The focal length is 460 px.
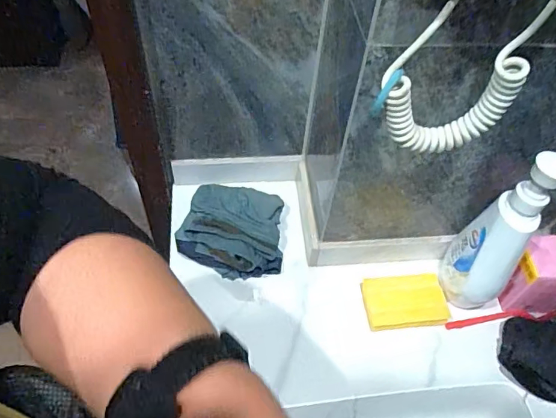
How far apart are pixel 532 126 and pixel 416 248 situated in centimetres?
22.8

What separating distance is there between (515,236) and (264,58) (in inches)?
14.48

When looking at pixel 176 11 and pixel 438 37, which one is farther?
pixel 176 11

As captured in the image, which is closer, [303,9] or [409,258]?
[303,9]

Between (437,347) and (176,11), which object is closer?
(176,11)

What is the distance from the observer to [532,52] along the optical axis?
1.365ft

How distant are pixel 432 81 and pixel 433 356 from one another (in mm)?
354

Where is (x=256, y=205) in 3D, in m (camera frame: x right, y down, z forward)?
(-0.031, -0.006, 0.660)

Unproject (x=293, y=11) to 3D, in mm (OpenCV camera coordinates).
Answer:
(18, -228, 533)

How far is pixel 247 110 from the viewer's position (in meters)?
0.655

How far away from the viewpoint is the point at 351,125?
472 mm

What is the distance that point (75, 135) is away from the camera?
0.656m

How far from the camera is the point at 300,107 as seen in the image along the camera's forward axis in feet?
2.155

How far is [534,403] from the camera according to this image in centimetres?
56.1

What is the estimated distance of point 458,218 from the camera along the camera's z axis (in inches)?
25.01

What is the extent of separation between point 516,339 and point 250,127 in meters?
0.462

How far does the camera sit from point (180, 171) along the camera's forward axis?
28.30 inches

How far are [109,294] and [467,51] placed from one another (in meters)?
0.359

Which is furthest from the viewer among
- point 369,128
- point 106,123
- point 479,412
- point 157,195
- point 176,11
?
point 157,195

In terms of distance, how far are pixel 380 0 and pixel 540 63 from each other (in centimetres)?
17.7

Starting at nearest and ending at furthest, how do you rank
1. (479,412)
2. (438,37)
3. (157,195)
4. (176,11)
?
(438,37), (176,11), (479,412), (157,195)

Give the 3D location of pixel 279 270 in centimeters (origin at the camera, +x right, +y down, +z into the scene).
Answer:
(0.3, 8.6, 64.8)

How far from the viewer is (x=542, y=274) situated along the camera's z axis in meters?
0.565
